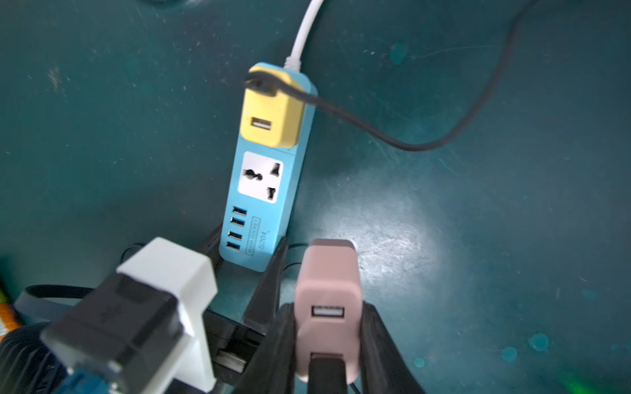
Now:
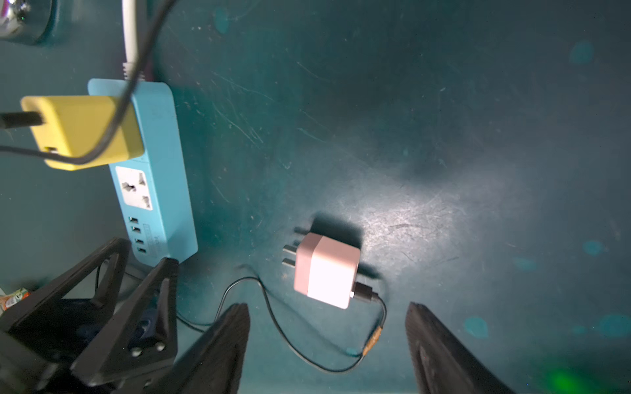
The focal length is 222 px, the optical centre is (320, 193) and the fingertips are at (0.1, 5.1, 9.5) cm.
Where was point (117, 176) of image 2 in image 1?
[242, 161]
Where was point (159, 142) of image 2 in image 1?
[302, 139]
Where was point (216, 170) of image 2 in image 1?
[337, 177]
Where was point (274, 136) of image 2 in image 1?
[412, 160]
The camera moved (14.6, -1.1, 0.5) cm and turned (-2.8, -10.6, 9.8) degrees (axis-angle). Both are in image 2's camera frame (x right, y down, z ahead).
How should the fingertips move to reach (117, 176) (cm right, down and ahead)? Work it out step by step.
Match in image 1: (242, 161)
Lens distortion: small
Without the rotation = (242, 161) rotated by (2.8, 10.6, -9.8) degrees = (280, 161)
Shift in x = 280 - 117 = 163 px
Pixels from centre = 280 - 320 = -40 px
Depth = (focal length * move right - pixels from centre * move ahead) / shift = (222 * 14.6 - (-40) * 0.5) / 163 = (3241.2 - (-20)) / 163 = 3261.2 / 163 = 20.0 cm
Right of the camera ≈ -18.4 cm
Down from the camera ≈ -1.4 cm
From the fingertips = (right, down, depth) - fingertips = (-18.4, -1.4, 20.0) - (0.1, 5.1, 9.5) = (-18.5, -6.5, 10.5) cm
Between the fingers? no
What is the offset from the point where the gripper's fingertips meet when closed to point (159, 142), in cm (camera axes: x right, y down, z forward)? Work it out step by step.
Match in image 1: (302, 139)
Lens distortion: small
Without the rotation = (302, 139) rotated by (2.8, 10.6, -9.8) degrees = (333, 128)
Shift in x = 333 - 159 = 174 px
Pixels from centre = 333 - 320 = 13 px
Depth = (focal length * move right - pixels from centre * move ahead) / shift = (222 * 14.6 - 13 * 0.5) / 174 = (3241.2 - 6.5) / 174 = 3234.7 / 174 = 18.6 cm
Right of the camera ≈ -13.6 cm
Down from the camera ≈ -4.0 cm
From the fingertips = (right, down, depth) - fingertips = (-13.6, -4.0, 18.6) - (0.1, 5.1, 9.5) = (-13.7, -9.1, 9.1) cm
Between the fingers? no
